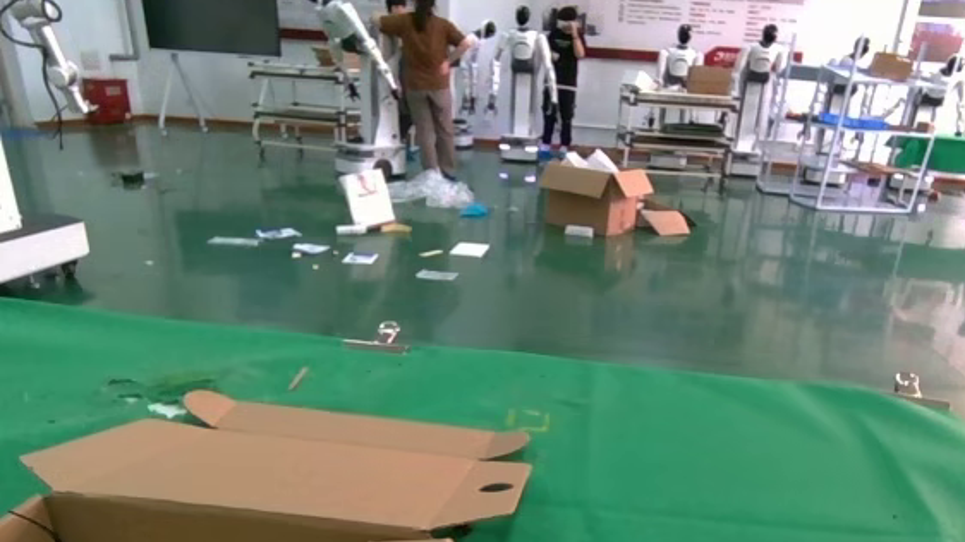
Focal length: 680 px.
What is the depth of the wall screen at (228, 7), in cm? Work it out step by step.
Physical size ≈ 112.3 cm
Edges: (141, 3), (276, 10)
Apparent size = sqrt((276 - 141)^2 + (10 - 3)^2) = 135 px
Depth = focal length * physical size / apparent size = 680 * 112.3 / 135 = 565.7 cm
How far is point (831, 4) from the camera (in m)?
5.10
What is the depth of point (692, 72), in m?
5.24
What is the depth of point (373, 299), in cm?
300.5
